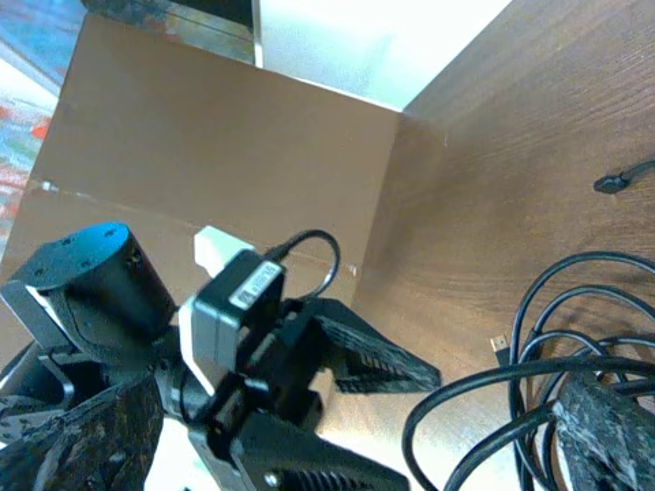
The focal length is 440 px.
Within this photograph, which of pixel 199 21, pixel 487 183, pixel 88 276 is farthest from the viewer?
pixel 199 21

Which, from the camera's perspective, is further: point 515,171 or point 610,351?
point 515,171

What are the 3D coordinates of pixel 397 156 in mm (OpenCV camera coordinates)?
(164, -206, 1013)

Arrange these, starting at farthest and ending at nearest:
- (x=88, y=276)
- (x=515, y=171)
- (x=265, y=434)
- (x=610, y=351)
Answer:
(x=515, y=171) > (x=610, y=351) > (x=88, y=276) > (x=265, y=434)

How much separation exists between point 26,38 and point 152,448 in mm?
1881

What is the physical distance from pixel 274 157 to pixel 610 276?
86.9cm

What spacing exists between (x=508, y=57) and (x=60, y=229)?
94.8 cm

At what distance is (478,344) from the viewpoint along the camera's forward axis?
45.3 centimetres

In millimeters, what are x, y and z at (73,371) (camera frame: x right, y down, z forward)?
(-151, 75, 274)

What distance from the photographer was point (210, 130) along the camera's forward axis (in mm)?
1052

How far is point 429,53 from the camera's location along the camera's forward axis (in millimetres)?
794

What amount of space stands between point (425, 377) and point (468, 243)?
0.329 m

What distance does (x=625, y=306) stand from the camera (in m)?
0.276

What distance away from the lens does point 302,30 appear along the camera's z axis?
84.9cm

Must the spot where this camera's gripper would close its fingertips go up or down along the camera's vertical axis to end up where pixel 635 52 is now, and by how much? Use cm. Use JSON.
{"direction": "up", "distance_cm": 18.5}

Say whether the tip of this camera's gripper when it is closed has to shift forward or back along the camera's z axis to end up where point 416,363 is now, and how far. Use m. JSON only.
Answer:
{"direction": "forward", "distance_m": 0.146}

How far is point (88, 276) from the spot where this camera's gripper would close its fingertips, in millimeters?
185

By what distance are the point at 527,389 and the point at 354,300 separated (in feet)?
2.389

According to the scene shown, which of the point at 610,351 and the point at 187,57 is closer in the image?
the point at 610,351

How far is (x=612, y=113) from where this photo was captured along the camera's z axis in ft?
1.097

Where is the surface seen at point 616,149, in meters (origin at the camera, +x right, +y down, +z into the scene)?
(0.220, -0.073, 0.320)

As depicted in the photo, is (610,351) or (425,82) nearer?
(610,351)

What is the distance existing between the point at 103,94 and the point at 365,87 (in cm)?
59.1

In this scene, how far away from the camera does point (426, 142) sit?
2.674 feet

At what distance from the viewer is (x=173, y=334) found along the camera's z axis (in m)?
0.275

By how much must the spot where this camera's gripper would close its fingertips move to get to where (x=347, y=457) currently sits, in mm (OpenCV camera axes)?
(3, 60, 102)

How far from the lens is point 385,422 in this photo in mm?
659
